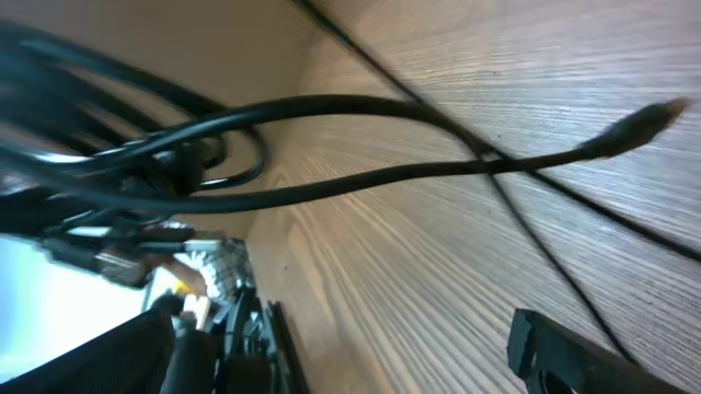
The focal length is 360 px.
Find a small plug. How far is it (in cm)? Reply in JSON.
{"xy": [639, 127], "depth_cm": 16.4}
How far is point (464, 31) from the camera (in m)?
0.303
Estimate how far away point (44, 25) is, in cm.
69.7
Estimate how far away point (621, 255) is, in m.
0.157
